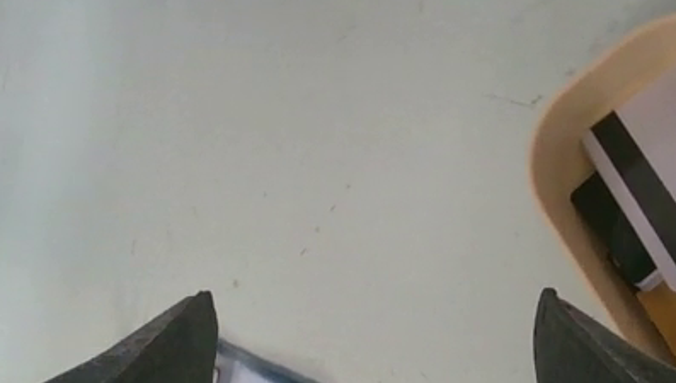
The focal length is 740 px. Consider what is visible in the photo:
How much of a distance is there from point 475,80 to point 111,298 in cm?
30.8

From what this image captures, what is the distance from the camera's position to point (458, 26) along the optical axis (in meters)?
0.373

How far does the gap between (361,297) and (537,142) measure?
0.141m

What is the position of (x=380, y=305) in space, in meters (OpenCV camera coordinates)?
(0.023, 0.060, 0.382)

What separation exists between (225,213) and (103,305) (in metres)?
0.137

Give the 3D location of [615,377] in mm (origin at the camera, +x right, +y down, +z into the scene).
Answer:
(38, 26, 98)

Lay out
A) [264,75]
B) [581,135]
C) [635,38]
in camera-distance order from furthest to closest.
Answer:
[264,75]
[581,135]
[635,38]

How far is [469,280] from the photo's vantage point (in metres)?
0.351

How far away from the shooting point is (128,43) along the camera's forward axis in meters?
0.547

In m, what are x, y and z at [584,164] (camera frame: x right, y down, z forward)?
(0.107, -0.012, 0.313)

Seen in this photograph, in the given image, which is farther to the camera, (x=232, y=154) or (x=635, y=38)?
(x=232, y=154)

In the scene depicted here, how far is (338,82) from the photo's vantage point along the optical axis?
418mm

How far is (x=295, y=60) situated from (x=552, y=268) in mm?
202

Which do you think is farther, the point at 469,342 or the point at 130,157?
the point at 130,157

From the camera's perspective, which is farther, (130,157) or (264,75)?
(130,157)

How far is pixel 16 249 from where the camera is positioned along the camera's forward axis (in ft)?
2.004

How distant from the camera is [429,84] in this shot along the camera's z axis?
38.0 centimetres

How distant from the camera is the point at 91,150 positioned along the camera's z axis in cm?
56.0

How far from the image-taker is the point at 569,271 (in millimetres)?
321

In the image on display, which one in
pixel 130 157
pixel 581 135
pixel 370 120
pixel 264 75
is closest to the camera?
pixel 581 135

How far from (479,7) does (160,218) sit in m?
0.256

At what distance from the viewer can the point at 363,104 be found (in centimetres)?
40.5

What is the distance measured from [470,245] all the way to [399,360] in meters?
0.070
